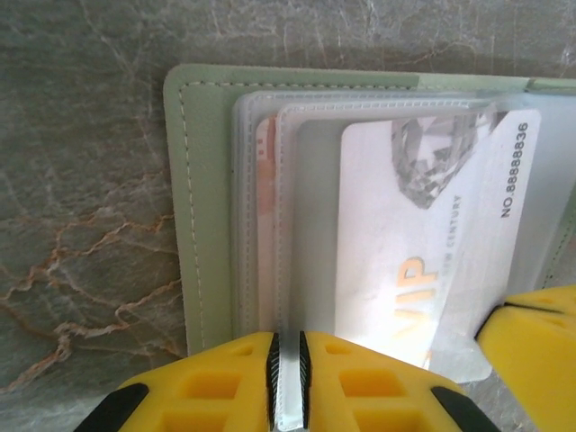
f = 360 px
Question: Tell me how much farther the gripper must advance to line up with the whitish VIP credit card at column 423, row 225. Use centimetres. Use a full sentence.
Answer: Only counting the approach direction, the whitish VIP credit card at column 423, row 225 is forward of the fingertip plane by 1.2 centimetres.

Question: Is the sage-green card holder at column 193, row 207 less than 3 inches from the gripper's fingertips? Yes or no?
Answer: yes

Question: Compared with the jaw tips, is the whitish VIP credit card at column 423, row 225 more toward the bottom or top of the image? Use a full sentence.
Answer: The whitish VIP credit card at column 423, row 225 is nearer the top of the image than the jaw tips.

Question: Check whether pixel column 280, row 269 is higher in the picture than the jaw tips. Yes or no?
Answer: Yes.

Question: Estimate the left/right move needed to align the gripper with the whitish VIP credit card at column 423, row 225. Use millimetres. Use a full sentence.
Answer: Centering the tool tip on the whitish VIP credit card at column 423, row 225 calls for a sideways translation of 35 millimetres right.

